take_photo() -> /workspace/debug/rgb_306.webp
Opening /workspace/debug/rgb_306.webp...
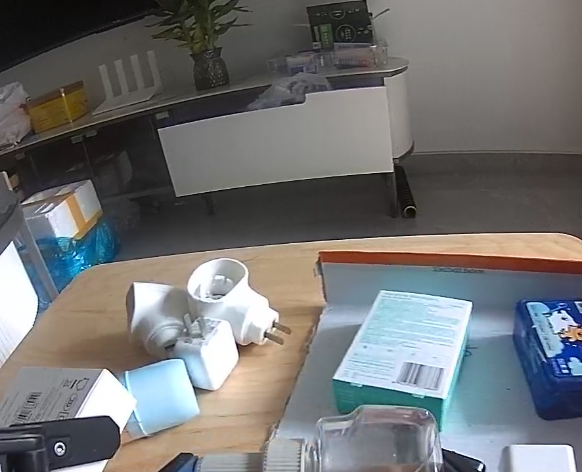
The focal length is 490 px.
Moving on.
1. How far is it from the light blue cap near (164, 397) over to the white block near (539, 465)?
22 centimeters
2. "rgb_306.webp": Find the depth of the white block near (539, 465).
19 centimeters
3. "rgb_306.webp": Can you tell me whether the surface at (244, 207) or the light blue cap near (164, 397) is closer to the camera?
the light blue cap near (164, 397)
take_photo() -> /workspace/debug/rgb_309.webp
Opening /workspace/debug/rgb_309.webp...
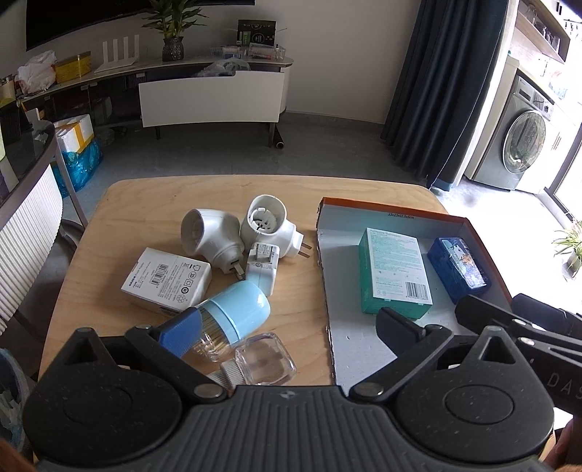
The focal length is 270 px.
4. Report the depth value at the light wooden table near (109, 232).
29 centimeters
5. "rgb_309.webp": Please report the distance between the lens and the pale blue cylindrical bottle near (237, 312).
20 centimeters
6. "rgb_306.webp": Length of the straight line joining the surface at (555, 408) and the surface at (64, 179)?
151 centimeters
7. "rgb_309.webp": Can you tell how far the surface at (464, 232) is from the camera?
32 centimeters
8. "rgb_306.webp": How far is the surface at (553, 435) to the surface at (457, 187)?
133 centimeters
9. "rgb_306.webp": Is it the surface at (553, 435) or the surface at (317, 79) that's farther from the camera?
the surface at (317, 79)
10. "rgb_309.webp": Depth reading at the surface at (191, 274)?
23 centimeters
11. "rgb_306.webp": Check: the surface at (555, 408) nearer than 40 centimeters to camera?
yes
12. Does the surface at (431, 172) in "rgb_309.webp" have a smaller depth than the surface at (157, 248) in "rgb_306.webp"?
yes
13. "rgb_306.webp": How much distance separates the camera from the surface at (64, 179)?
144 centimeters
